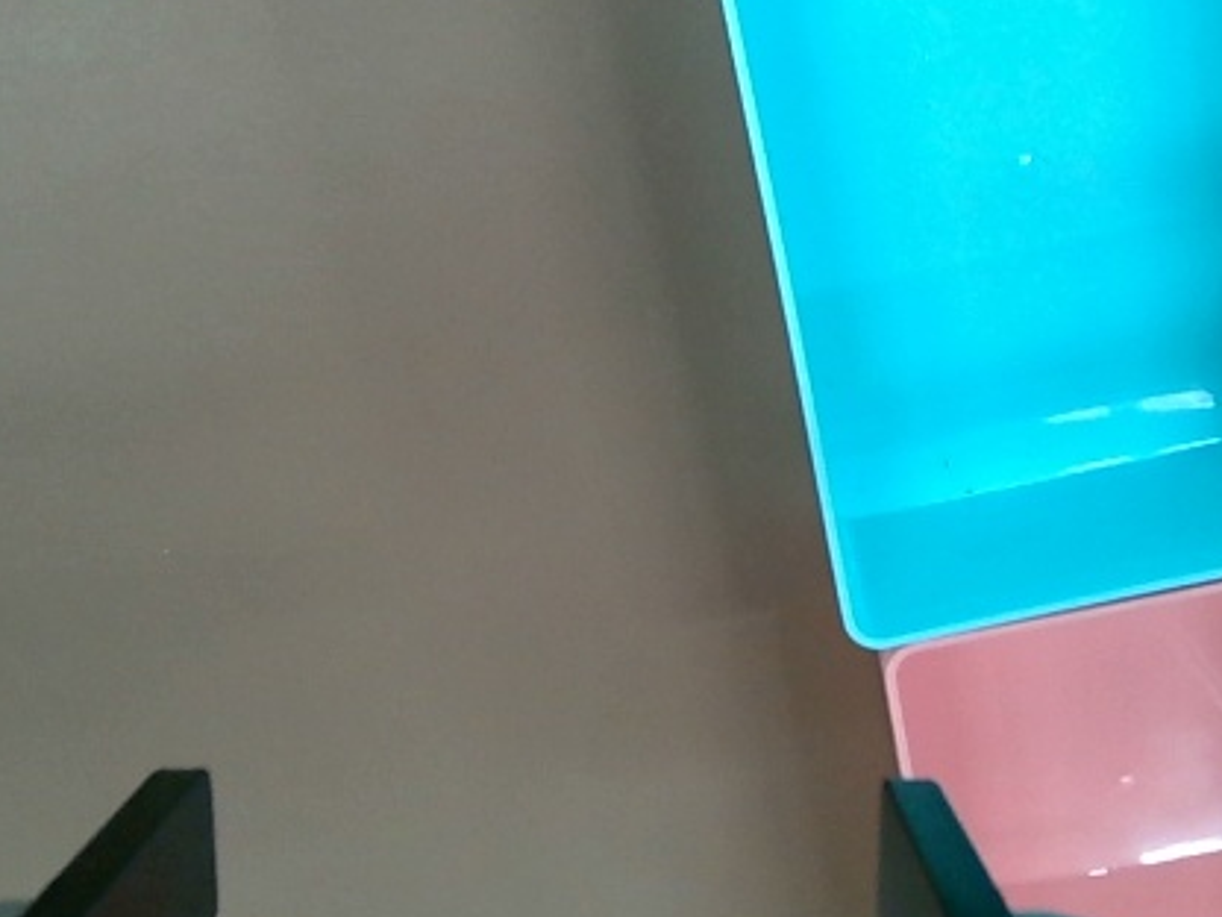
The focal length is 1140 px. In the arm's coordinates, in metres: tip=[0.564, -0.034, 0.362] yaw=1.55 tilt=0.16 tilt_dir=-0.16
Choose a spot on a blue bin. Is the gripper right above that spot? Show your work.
Blue bin: pixel (1064, 121)
Where the gripper would land: (618, 304)
Error right in the picture ≈ 0.196 m
Error up in the picture ≈ 0.080 m
Picture right, in the arm's axes = (cos(yaw), sin(yaw)) = (cos(1.55), sin(1.55)) = (0.021, 1.000)
Picture up, in the arm's axes = (-sin(yaw), cos(yaw)) = (-1.000, 0.021)
Move = error right * picture right + error up * picture up = 0.196 * (0.021, 1.000) + 0.080 * (-1.000, 0.021) = (-0.076, 0.198) m
Target = tip + move = (0.564, -0.034) + (-0.076, 0.198) = (0.488, 0.164) m
Distance to move = sqrt((-0.076)^2 + 0.198^2) = 0.212 m
Lined up (within 0.02 m)? 0.212 >= 0.02, so no
